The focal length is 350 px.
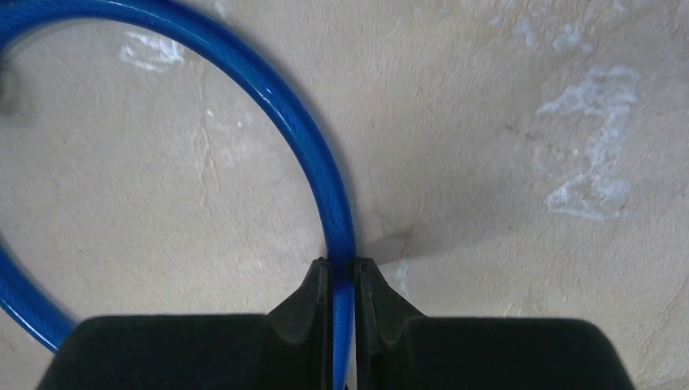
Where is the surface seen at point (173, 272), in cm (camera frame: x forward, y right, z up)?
(16.5, -8.3, -3.5)

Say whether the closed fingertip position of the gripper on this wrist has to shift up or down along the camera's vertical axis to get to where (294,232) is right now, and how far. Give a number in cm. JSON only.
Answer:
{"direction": "up", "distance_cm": 2.1}

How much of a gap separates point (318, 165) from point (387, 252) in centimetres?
4.9

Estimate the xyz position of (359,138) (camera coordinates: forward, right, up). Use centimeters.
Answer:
(13.5, 0.3, 2.3)

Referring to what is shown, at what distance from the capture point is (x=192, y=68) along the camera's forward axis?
0.13 metres

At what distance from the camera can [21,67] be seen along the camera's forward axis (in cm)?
13.5

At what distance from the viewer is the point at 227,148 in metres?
0.14

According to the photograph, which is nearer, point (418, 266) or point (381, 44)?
point (381, 44)

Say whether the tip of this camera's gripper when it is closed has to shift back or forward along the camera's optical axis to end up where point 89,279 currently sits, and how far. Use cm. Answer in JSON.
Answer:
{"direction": "forward", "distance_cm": 2.5}

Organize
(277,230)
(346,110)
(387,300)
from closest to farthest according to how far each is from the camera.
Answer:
(387,300)
(346,110)
(277,230)

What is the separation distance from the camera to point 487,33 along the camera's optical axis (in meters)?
0.12

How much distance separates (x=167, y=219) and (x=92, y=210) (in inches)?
1.39

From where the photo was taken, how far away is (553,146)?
0.427 feet

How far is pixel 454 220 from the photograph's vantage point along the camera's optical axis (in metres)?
0.14

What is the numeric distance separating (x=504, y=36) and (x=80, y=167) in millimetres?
175

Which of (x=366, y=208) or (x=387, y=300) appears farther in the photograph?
(x=366, y=208)

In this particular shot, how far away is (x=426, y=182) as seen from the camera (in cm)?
13.9

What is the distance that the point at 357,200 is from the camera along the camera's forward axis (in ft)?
0.47

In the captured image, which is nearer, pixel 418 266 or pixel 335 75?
pixel 335 75

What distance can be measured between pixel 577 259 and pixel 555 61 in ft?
0.27

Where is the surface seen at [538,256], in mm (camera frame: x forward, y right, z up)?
(147, 79, -24)

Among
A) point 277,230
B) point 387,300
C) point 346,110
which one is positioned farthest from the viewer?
point 277,230

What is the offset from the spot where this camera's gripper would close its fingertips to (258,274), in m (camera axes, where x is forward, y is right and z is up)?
(0.016, -0.040, 0.001)

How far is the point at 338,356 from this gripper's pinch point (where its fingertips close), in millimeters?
42

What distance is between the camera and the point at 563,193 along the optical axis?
13.7 centimetres

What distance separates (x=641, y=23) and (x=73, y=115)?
209mm

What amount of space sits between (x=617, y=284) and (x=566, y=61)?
0.10 metres
